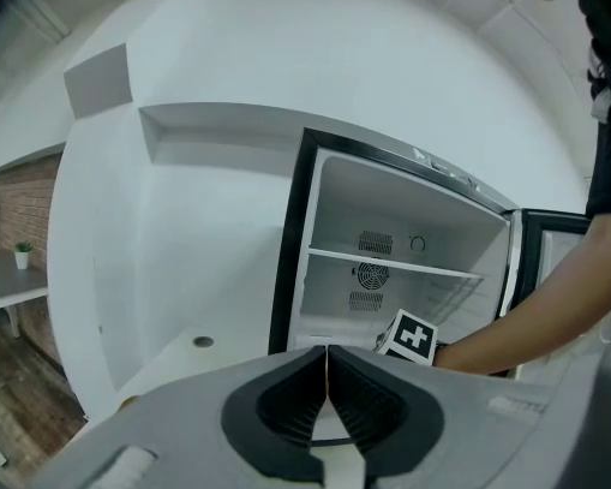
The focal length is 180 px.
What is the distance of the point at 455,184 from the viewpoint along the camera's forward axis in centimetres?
21.0

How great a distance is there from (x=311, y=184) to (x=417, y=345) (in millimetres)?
235

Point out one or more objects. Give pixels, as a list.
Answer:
- fridge door (532,257)
- open fridge (406,264)

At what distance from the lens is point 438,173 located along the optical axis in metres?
0.207

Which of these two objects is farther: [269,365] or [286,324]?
[286,324]

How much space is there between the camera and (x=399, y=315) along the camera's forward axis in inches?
8.60

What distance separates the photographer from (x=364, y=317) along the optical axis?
42.2cm

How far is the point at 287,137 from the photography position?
1.997ft

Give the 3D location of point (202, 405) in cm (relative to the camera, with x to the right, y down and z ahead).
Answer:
(-3.8, 5.5, 4.7)

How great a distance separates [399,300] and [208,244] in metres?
0.628

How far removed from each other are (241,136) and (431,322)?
850 millimetres

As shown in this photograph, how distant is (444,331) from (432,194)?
0.337 m

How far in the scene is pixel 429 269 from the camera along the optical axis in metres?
0.252

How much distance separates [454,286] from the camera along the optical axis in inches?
13.02

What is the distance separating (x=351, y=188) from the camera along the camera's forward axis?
277 mm

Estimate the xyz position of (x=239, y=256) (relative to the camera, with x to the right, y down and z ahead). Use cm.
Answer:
(-22.5, 3.9, 60.9)

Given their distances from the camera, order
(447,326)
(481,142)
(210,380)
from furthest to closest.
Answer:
1. (481,142)
2. (447,326)
3. (210,380)

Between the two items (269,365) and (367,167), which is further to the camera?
(367,167)
